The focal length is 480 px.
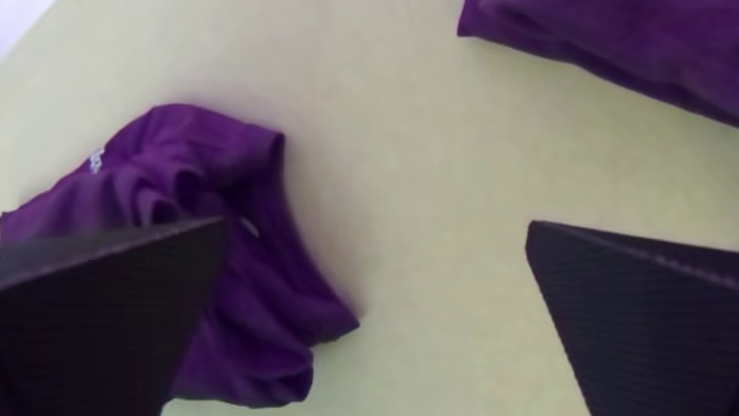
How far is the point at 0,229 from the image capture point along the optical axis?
35.0cm

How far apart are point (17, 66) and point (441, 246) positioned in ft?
1.40

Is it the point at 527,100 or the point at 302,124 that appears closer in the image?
the point at 527,100

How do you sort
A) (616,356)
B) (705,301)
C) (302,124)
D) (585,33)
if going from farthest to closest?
(302,124), (585,33), (616,356), (705,301)

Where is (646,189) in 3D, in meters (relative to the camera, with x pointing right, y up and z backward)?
(0.156, 0.004, -0.241)

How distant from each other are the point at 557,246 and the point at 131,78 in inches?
13.17

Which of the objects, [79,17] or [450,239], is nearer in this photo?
[450,239]

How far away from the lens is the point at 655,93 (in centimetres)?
21.7

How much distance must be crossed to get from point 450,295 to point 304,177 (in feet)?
0.38

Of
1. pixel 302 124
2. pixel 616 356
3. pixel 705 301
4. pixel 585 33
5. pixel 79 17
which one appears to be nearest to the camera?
pixel 705 301

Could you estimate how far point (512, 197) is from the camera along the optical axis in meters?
0.27

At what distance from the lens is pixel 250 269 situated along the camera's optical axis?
28.5 cm

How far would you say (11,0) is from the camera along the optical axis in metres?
0.40

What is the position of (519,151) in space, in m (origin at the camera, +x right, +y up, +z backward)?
(0.083, 0.030, -0.258)

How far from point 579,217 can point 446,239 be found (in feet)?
0.26

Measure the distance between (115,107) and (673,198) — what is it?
0.39 metres

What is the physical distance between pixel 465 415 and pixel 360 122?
0.673 ft

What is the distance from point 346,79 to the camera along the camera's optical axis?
0.911 feet

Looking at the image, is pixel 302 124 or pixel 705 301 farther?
pixel 302 124

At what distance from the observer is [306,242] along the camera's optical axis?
307 millimetres

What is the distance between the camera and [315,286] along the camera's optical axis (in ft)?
0.99

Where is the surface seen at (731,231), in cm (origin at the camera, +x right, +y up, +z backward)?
(21.3, -2.6, -23.0)

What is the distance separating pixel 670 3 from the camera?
0.13 m
